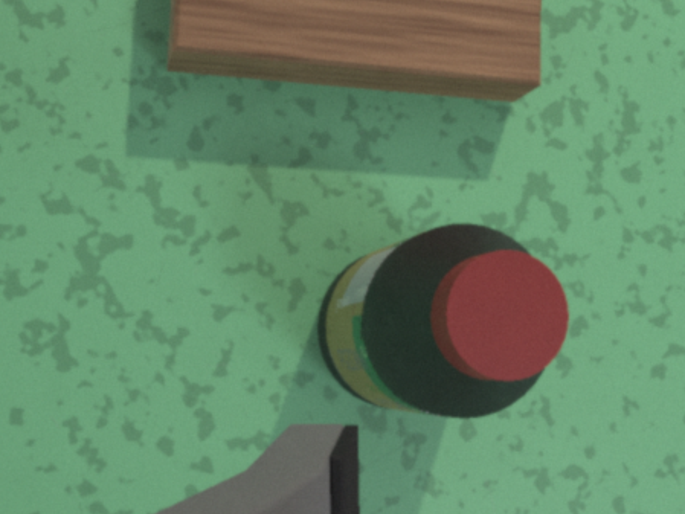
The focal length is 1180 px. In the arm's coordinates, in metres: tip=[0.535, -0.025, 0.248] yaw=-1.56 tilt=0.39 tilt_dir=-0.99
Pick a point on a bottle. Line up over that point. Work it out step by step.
Bottle: at (443, 322)
Spot straight below the gripper: (308, 415)
Error right in the picture ≈ 0.012 m
Error up in the picture ≈ 0.025 m
Picture right, in the arm's axes = (cos(yaw), sin(yaw)) = (cos(-1.56), sin(-1.56)) = (0.011, -1.000)
Picture up, in the arm's axes = (-sin(yaw), cos(yaw)) = (1.000, 0.011)
Move = error right × picture right + error up × picture up = 0.012 × (0.011, -1.000) + 0.025 × (1.000, 0.011) = (0.025, -0.012) m
New position = tip + move = (0.535, -0.025) + (0.025, -0.012) = (0.560, -0.037) m
Length of the move = √(0.025² + (-0.012)²) = 0.028 m
Lined up to begin with (within 0.02 m)? 0.028 ≥ 0.02, so no
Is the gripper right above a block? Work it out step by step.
Block: at (353, 3)
Spot straight below the gripper: (308, 415)
Error right in the picture ≈ 0.006 m
Error up in the picture ≈ 0.123 m
Picture right, in the arm's axes = (cos(yaw), sin(yaw)) = (cos(-1.56), sin(-1.56)) = (0.011, -1.000)
Picture up, in the arm's axes = (-sin(yaw), cos(yaw)) = (1.000, 0.011)
Move = error right × picture right + error up × picture up = 0.006 × (0.011, -1.000) + 0.123 × (1.000, 0.011) = (0.123, -0.005) m
New position = tip + move = (0.535, -0.025) + (0.123, -0.005) = (0.658, -0.030) m
Length of the move = √(0.123² + (-0.005)²) = 0.123 m
Lined up (within 0.02 m)? 0.123 ≥ 0.02, so no
